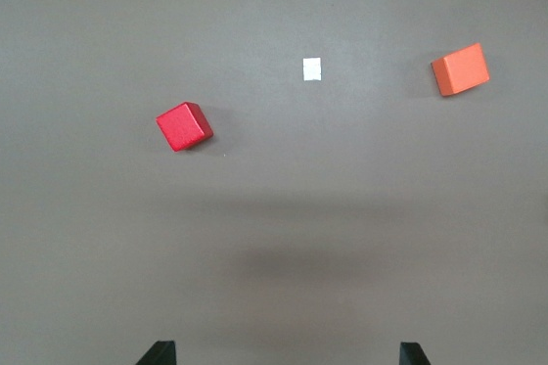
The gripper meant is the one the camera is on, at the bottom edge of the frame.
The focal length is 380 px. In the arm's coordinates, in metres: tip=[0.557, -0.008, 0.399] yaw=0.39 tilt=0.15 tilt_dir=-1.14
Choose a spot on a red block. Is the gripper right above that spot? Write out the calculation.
Red block: at (185, 125)
Where the gripper would land: (304, 184)
Offset right in the image ~ -0.149 m
Offset up in the image ~ 0.088 m
Image right, in the arm's axes = (cos(yaw), sin(yaw)) = (cos(0.39), sin(0.39)) = (0.925, 0.380)
Image up, in the arm's axes = (-sin(yaw), cos(yaw)) = (-0.380, 0.925)
Move = offset right * image right + offset up * image up = -0.149 * (0.925, 0.380) + 0.088 * (-0.380, 0.925) = (-0.171, 0.025) m
Goal = tip + move = (0.557, -0.008) + (-0.171, 0.025) = (0.386, 0.017) m
Distance to move = sqrt((-0.171)**2 + 0.025**2) = 0.173 m
Lined up (within 0.02 m)? 0.173 >= 0.02, so no
